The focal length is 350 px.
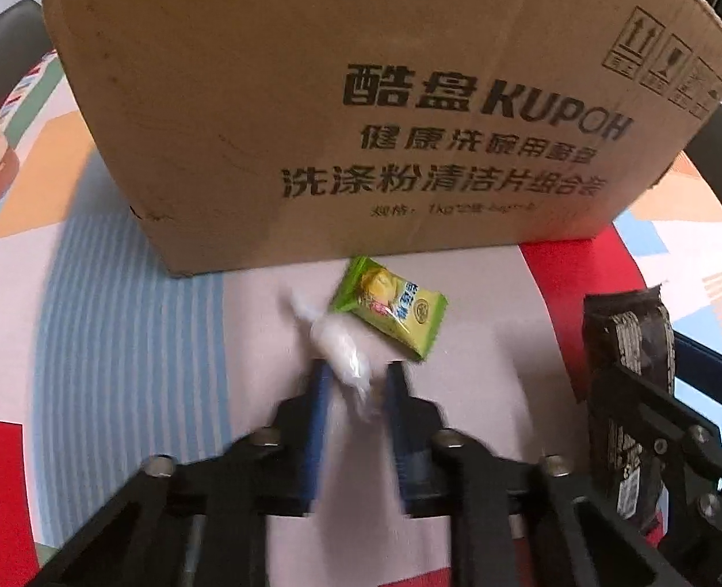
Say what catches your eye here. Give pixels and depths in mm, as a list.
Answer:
- cardboard box [361, 81]: 70 mm
- white wrapped candy [340, 347]: 127 mm
- tablecloth [130, 323]: 125 mm

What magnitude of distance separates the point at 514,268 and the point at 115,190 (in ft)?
0.706

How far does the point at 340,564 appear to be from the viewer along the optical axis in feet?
0.317

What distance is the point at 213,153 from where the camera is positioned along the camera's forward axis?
8.2 cm

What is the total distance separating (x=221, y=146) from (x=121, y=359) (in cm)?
9.7

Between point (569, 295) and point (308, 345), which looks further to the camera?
point (569, 295)

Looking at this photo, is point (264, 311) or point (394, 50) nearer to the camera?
point (394, 50)

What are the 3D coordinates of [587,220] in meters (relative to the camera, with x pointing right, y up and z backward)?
(0.118, 0.037, -0.154)

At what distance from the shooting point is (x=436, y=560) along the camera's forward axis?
0.329ft

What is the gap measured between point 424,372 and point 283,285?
0.066 meters

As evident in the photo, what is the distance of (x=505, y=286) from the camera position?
157 mm

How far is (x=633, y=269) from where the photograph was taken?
0.178m

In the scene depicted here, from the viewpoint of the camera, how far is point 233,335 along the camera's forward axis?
0.428 ft

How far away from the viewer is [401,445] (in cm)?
8.2

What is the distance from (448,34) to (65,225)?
20.0 cm

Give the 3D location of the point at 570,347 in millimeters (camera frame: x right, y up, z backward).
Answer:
(100, -26, -146)

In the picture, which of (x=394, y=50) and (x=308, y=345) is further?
(x=308, y=345)

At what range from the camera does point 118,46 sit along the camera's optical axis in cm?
4.6
